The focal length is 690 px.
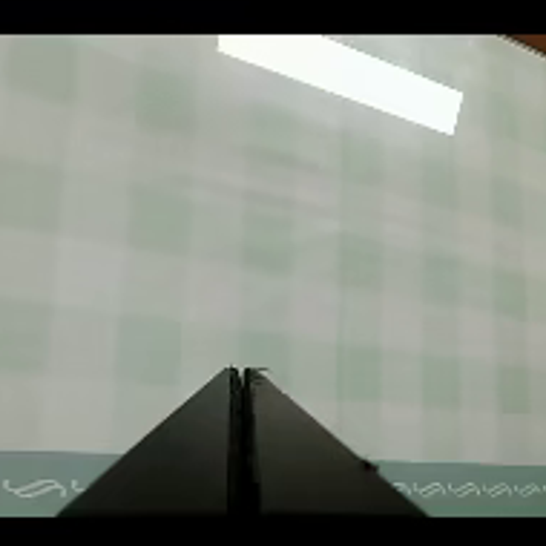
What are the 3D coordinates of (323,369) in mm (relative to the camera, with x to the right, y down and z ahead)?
(33, 64, 459)

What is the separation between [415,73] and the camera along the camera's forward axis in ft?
1.822

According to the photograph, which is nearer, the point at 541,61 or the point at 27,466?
the point at 27,466

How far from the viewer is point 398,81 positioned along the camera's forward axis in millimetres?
543

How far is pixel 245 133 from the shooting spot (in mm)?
458

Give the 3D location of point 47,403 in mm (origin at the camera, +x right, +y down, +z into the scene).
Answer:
(-119, 69, 360)

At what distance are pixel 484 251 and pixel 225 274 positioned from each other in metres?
0.240

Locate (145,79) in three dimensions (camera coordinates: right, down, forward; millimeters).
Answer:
(-79, -120, 425)

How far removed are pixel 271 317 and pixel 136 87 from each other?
0.166 meters

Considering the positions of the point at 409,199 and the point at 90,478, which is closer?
the point at 90,478

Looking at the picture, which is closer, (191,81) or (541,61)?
(191,81)

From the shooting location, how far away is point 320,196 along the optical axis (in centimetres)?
48.3

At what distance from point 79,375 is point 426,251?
281 millimetres

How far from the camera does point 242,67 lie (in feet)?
1.529

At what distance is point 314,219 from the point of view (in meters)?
0.477

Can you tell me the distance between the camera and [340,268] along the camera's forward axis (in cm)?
48.2

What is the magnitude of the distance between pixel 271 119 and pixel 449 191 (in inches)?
6.61

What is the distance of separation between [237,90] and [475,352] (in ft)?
0.879

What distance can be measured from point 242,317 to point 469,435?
209 millimetres

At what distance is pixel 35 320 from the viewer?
36.5cm

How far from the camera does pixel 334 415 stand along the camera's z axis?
457mm
